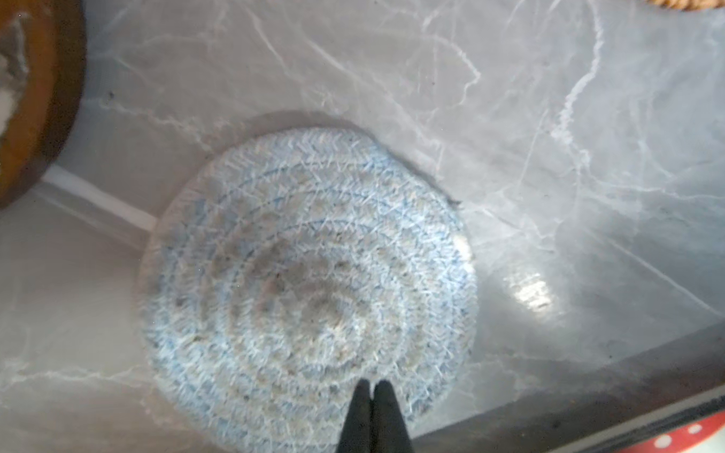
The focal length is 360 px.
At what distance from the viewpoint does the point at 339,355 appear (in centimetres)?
12.5

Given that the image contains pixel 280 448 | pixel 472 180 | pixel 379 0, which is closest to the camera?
pixel 379 0

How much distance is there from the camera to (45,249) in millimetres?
105

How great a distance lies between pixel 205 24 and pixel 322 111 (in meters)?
0.035

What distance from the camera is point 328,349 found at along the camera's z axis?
0.124 m

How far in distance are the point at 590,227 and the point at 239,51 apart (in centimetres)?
12.3

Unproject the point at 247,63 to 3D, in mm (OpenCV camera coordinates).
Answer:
(-30, -41, 93)

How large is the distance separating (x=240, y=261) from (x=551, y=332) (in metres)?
0.113

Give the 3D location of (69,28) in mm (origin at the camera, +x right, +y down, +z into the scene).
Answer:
(-67, -43, 82)

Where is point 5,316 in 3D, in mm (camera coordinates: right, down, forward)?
(-104, 24, 110)

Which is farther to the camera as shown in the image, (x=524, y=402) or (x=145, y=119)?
(x=524, y=402)

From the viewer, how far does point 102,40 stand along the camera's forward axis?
8.8 centimetres

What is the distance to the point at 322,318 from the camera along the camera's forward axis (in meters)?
0.120

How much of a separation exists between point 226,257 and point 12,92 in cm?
6.0

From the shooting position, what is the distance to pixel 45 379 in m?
0.118

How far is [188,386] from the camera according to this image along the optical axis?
121 mm

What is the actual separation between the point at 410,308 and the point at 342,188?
0.045 m

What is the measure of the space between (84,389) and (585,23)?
18.6 cm

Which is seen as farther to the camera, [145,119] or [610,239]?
[610,239]

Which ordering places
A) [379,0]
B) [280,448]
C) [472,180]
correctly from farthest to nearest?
[280,448]
[472,180]
[379,0]

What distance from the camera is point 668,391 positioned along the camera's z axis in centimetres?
15.2

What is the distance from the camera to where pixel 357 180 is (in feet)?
0.350
